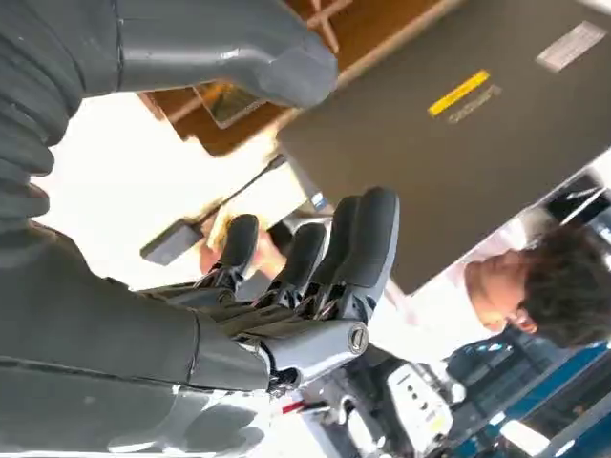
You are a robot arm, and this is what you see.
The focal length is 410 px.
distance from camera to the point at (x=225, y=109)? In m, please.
0.216 m
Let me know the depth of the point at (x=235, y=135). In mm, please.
238 mm
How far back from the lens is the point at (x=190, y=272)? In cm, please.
62.8 cm
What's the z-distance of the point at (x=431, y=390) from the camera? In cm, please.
186.8 cm
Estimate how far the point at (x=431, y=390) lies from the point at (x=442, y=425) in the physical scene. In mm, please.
149 mm
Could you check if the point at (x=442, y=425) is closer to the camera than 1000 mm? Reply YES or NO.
NO
